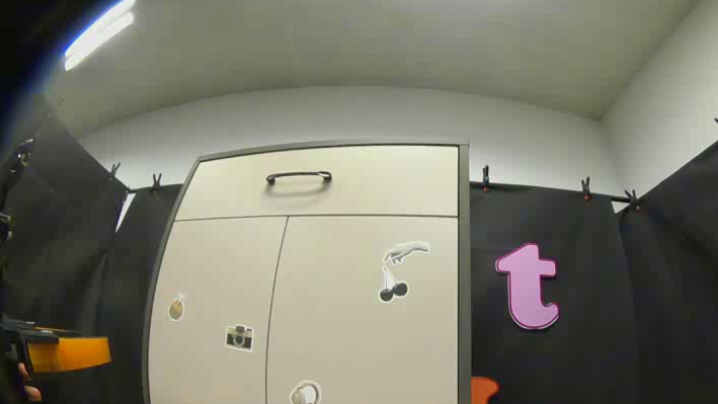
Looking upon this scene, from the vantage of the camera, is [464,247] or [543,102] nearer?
[464,247]

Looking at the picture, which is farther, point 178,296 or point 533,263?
point 533,263

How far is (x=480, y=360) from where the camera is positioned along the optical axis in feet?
2.578

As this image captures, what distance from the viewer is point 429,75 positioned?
6.968ft

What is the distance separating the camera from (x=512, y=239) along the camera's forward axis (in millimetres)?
1031

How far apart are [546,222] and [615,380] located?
0.693 metres

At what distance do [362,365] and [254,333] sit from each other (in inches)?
6.65

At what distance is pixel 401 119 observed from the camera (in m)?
2.069

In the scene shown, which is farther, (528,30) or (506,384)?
(528,30)

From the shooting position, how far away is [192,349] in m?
0.415

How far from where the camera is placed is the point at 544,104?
2090mm

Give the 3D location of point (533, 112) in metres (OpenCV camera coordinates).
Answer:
(1.200, -0.817, 2.081)

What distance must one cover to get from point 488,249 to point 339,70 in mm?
1826

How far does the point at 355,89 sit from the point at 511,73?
1.080m

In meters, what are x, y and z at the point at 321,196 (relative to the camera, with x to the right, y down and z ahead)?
(-0.063, -0.011, 0.545)

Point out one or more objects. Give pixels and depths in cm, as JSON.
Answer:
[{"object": "cabinet", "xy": [313, 355], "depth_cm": 38.9}]

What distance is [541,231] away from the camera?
3.382ft

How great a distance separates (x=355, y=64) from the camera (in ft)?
6.944
